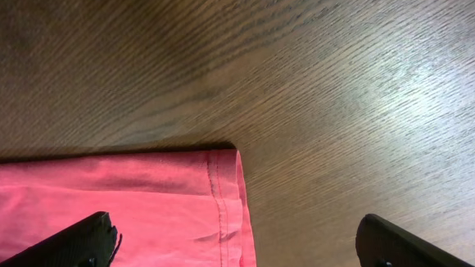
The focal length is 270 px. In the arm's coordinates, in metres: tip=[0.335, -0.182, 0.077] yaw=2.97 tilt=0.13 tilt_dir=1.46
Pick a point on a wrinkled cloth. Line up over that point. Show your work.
Wrinkled cloth: pixel (170, 195)
Where the gripper would land: (234, 112)
Offset right in the image ≈ -0.049 m
Offset up in the image ≈ -0.070 m
Image right, in the arm's axes = (cos(yaw), sin(yaw)) = (cos(2.97), sin(2.97)) = (-0.985, 0.171)
Image up, in the arm's axes = (-sin(yaw), cos(yaw)) = (-0.171, -0.985)
Move = offset right · image right + offset up · image up = -0.049 · (-0.985, 0.171) + (-0.070) · (-0.171, -0.985) = (0.060, 0.061) m
Target = tip + move = (0.335, -0.182) + (0.060, 0.061) = (0.395, -0.121) m
Length of the move = √(0.060² + 0.061²) = 0.086 m
Already lined up (within 0.02 m)? 0.086 ≥ 0.02, so no
